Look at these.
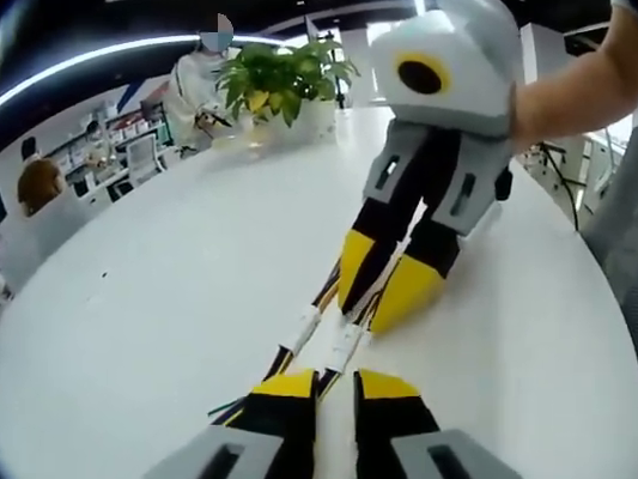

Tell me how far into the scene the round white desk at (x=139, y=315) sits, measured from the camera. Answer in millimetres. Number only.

191

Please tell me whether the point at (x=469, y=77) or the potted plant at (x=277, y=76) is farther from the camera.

potted plant at (x=277, y=76)

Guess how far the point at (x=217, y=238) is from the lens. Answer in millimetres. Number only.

285

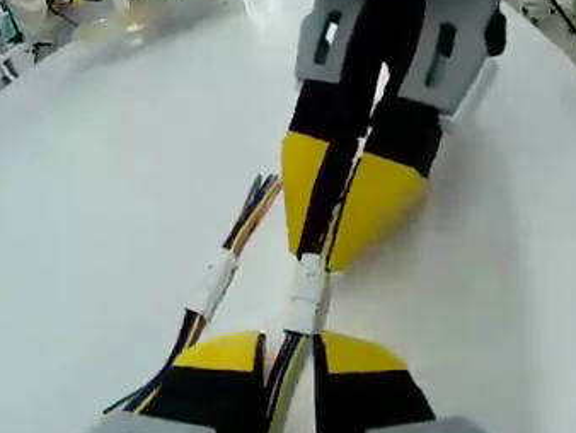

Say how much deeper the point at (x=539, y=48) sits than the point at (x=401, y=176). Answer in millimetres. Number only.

151

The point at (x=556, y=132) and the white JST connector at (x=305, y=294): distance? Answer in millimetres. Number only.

195

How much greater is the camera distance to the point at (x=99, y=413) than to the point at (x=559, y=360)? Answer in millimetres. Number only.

25

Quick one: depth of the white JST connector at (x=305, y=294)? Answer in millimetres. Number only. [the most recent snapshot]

137

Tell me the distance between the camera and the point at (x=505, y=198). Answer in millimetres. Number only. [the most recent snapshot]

163

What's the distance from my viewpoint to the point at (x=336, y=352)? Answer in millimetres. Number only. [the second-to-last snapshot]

138

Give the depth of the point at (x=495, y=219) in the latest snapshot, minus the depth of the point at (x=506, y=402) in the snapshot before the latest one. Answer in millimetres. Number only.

72

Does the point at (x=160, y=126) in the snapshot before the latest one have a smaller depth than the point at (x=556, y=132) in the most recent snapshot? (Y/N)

N.

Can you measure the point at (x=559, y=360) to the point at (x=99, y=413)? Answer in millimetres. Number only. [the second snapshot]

190

